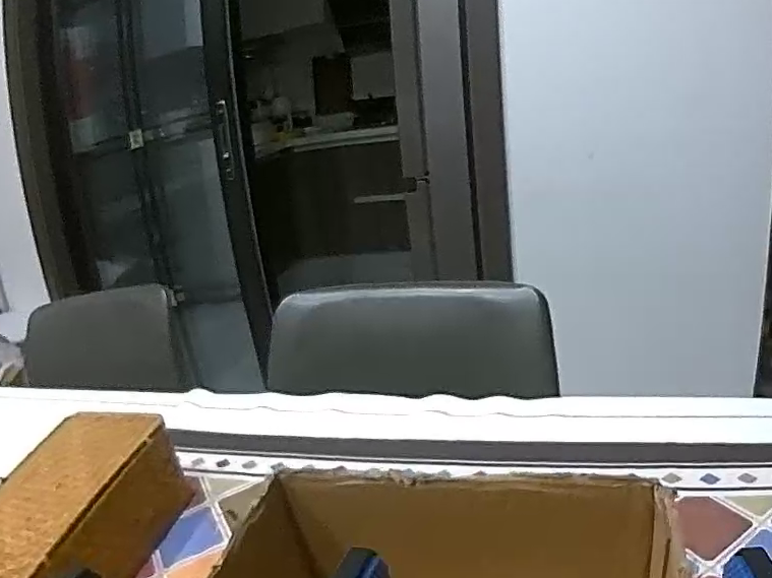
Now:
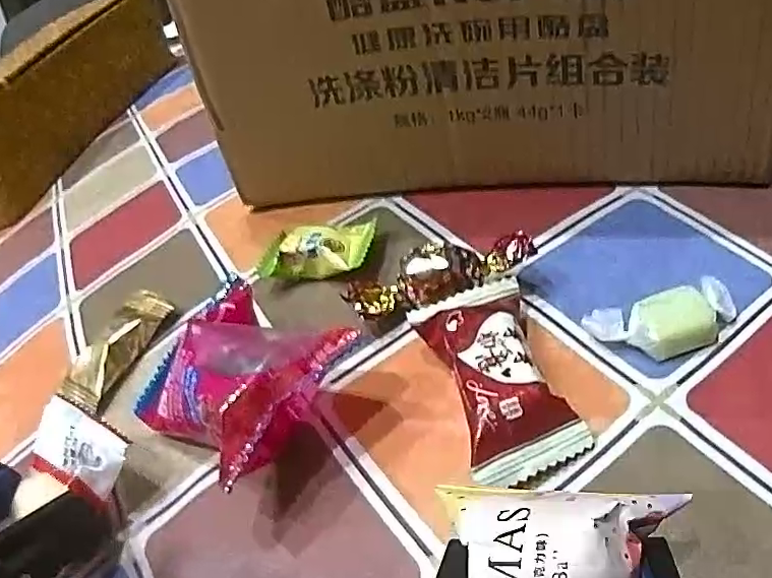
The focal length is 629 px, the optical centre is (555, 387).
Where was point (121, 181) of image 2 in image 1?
out of view
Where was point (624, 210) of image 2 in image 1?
out of view
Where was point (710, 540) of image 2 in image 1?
out of view
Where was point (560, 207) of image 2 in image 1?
out of view
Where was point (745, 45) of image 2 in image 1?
out of view
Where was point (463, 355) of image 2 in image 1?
out of view
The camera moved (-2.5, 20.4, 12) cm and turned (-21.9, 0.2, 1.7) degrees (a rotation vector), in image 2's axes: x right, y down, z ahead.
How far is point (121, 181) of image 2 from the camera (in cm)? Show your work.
Same point in image 1: out of view, so can't triangulate
Depth ≈ 30.1 cm
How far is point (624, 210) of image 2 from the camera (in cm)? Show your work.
Same point in image 1: out of view, so can't triangulate
Depth ≈ 23.3 cm
